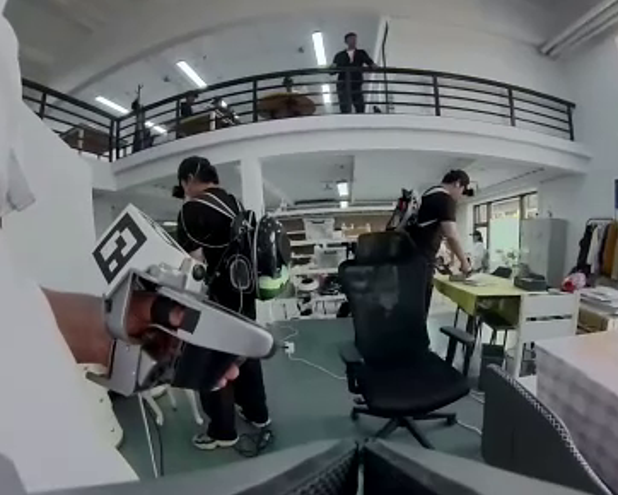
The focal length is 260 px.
The depth of pixel <313, 82> is 3.9 m.
The depth of pixel <579, 432> is 0.3 m.
The depth of pixel <555, 127> is 3.1 m.
The depth of pixel <588, 154> is 2.8 m.
The depth of pixel <386, 127> is 3.3 m.
The depth of pixel <299, 313> is 4.1 m.
The distance between the lens and pixel <536, 331> is 0.9 m.
A straight line from pixel <313, 82> to pixel <579, 432> would be 4.7 m long.
